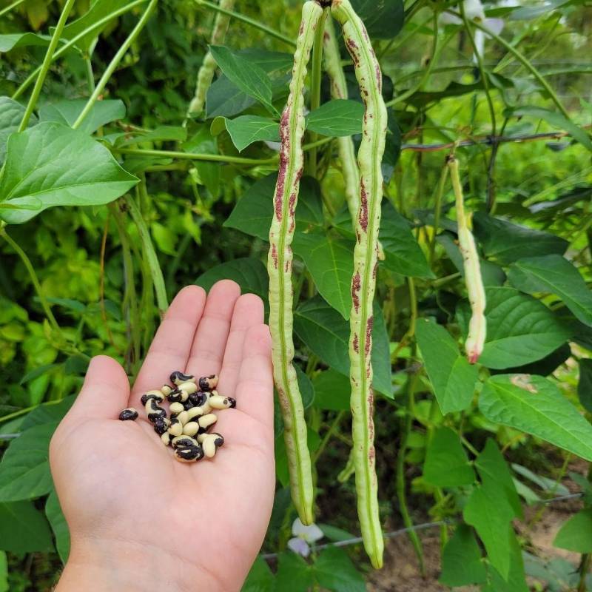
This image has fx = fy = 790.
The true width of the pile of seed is 0.047m.
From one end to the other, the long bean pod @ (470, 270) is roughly 0.118m.
